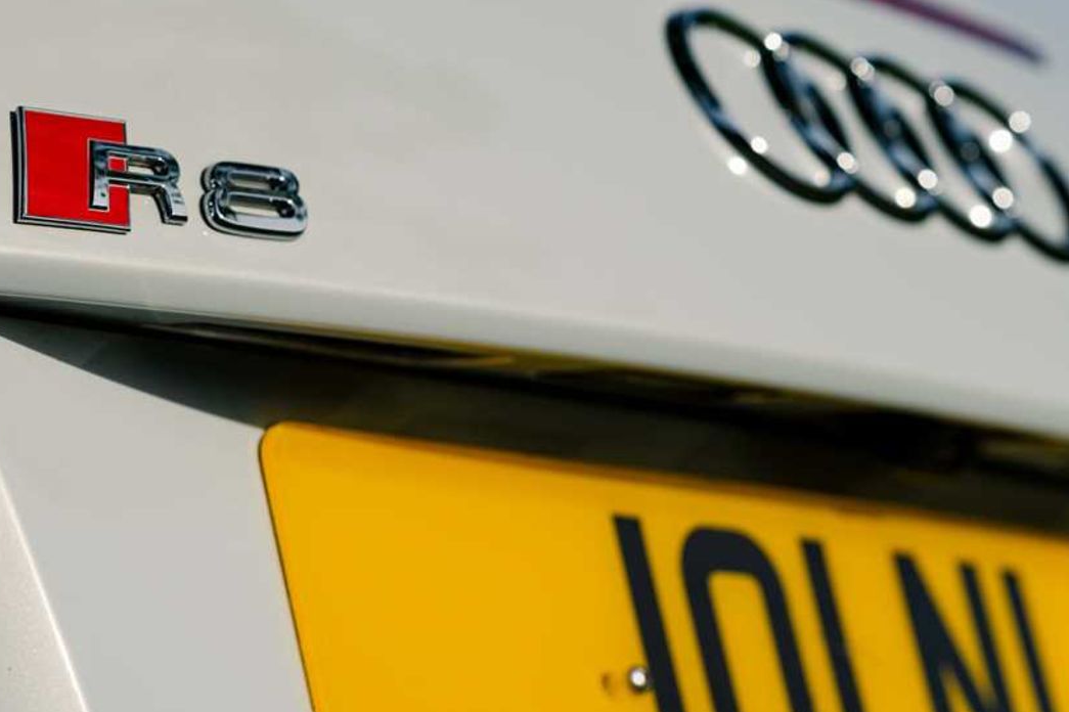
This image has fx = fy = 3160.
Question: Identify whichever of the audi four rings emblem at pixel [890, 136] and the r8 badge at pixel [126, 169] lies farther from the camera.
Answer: audi four rings emblem

